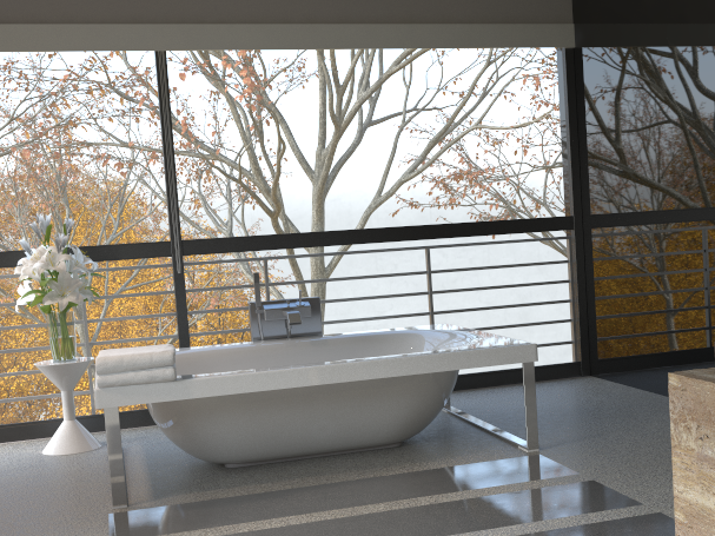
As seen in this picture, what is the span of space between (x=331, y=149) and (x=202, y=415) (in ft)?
48.5

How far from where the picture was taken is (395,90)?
8491 mm

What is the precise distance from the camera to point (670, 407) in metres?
2.44

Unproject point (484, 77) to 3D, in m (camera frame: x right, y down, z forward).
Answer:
(1.08, -1.62, 8.88)

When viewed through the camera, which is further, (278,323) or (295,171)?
(295,171)

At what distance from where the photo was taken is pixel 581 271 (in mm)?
6875

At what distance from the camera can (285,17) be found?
6382mm

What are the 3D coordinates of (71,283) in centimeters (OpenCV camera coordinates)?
(-148, 8, 558)

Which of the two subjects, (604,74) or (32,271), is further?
(604,74)

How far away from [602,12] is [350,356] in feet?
8.74

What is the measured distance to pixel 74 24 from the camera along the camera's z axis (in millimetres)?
6100

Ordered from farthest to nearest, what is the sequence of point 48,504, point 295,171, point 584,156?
point 295,171, point 584,156, point 48,504

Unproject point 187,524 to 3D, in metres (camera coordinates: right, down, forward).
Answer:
(-0.65, 0.98, 4.03)

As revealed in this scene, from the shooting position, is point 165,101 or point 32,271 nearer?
point 32,271

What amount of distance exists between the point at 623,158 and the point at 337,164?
1368cm

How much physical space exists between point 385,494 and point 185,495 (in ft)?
2.91

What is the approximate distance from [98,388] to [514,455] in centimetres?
185

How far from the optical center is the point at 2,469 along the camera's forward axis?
5355mm

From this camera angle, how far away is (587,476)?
425 centimetres

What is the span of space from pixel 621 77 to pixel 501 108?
104 inches

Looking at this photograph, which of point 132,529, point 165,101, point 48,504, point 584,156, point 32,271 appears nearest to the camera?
point 132,529

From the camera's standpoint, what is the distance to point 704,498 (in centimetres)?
232

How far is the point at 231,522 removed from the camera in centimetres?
401
